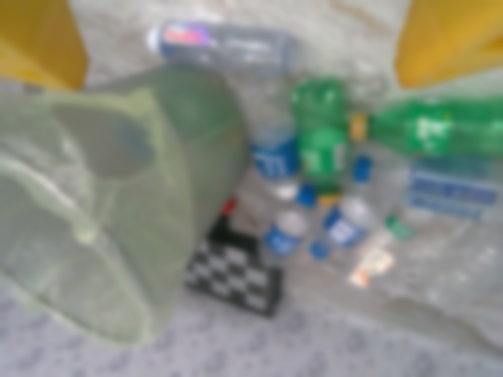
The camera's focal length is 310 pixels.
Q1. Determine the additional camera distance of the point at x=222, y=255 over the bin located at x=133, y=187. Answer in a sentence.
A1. The extra depth of the point at x=222, y=255 over the bin located at x=133, y=187 is 36.7cm.

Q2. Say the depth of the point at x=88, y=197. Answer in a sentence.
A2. Along the camera's viewing axis, the point at x=88, y=197 is 18.7cm out.

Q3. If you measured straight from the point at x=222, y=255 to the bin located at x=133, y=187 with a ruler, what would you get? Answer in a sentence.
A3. The point at x=222, y=255 and the bin located at x=133, y=187 are 38.9cm apart.

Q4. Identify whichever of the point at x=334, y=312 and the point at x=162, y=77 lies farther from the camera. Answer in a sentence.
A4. Given the point at x=334, y=312 and the point at x=162, y=77, the farther one from the lens is the point at x=334, y=312.

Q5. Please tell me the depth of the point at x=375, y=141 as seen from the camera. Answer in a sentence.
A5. In camera coordinates, the point at x=375, y=141 has a depth of 37.8cm.

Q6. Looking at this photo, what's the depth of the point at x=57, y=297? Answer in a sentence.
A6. The depth of the point at x=57, y=297 is 37.2cm.

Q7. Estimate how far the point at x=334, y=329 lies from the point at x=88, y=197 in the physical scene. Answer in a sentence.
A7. The straight-line distance between the point at x=88, y=197 and the point at x=334, y=329 is 56.4cm.

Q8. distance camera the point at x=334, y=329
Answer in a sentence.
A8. The distance from the camera to the point at x=334, y=329 is 60.1cm.

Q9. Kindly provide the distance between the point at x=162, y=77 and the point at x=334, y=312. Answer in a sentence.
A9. The point at x=334, y=312 lies at a distance from the point at x=162, y=77 of about 54.5cm.

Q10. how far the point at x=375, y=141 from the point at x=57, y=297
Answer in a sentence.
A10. From the point at x=375, y=141 to the point at x=57, y=297 it is 43.4cm.

